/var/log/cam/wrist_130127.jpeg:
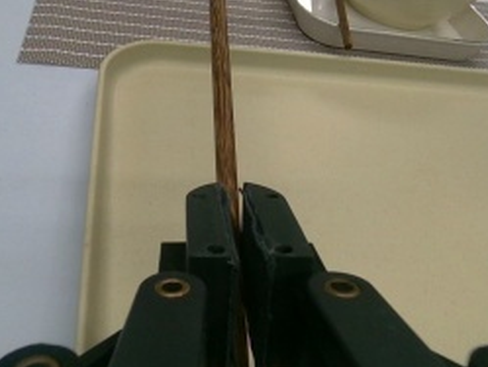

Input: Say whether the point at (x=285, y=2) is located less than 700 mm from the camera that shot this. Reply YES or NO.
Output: YES.
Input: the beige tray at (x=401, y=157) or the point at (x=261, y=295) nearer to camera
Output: The point at (x=261, y=295).
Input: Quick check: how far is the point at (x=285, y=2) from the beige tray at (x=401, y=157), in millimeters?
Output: 164 mm.
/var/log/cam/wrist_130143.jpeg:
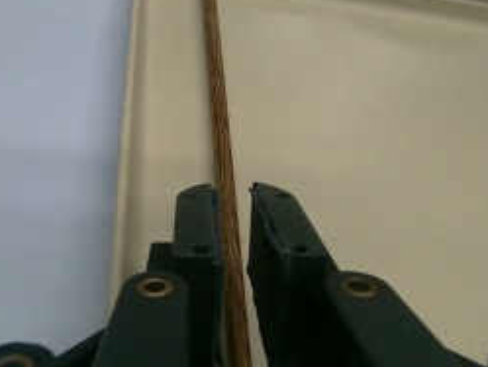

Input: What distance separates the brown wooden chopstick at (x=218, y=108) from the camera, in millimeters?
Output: 172 mm.
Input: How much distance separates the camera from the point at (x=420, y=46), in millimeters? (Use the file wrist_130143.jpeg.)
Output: 258 mm.
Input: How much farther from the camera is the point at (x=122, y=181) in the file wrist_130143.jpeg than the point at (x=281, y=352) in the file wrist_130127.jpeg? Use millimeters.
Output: 42 mm.
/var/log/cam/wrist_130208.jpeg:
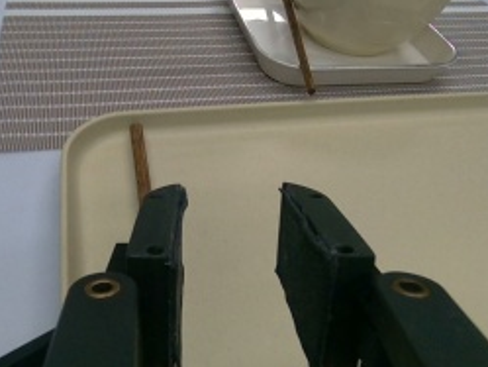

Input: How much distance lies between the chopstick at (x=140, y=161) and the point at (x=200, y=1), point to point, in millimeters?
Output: 210 mm.
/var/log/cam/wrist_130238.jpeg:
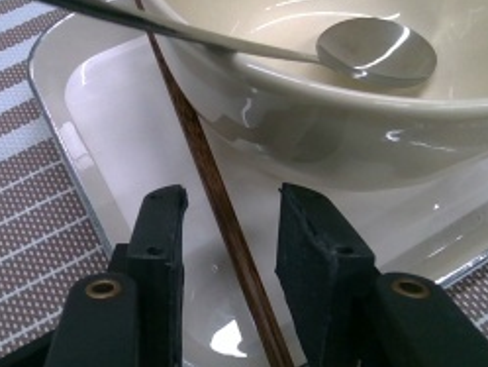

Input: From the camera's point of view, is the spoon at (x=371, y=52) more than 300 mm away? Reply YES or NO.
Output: NO.
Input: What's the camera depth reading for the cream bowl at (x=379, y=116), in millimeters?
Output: 79 mm.
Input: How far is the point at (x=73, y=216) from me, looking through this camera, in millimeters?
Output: 135 mm.
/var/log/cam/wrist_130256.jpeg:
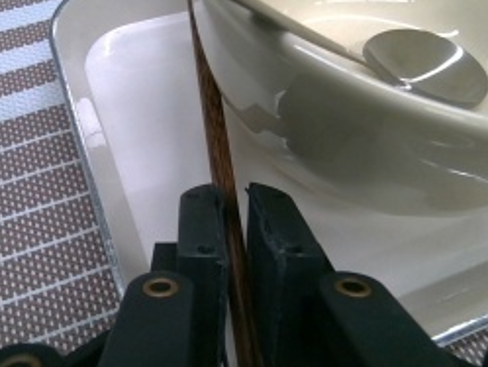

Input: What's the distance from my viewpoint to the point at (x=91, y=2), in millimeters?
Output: 151 mm.
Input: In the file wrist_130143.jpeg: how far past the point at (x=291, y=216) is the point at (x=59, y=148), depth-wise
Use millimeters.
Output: 51 mm.
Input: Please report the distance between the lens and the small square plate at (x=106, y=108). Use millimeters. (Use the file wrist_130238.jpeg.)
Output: 158 mm.
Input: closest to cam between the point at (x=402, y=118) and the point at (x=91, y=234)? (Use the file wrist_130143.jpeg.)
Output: The point at (x=91, y=234).
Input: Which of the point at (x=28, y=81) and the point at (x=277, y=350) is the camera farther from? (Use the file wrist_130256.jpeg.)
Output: The point at (x=28, y=81).
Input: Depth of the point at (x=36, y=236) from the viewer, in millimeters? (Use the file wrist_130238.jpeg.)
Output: 131 mm.
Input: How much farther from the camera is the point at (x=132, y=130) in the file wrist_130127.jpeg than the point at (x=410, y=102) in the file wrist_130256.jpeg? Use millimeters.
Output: 133 mm.
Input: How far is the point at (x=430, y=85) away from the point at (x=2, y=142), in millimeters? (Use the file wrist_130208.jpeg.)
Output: 289 mm.
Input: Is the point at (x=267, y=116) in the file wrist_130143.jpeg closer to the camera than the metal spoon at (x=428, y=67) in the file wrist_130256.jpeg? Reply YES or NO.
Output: NO.
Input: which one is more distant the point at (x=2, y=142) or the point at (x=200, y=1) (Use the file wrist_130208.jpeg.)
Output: The point at (x=200, y=1).
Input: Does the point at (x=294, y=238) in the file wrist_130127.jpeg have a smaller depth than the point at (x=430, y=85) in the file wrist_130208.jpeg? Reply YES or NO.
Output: YES.
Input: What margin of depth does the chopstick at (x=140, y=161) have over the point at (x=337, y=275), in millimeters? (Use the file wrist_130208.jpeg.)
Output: 138 mm.
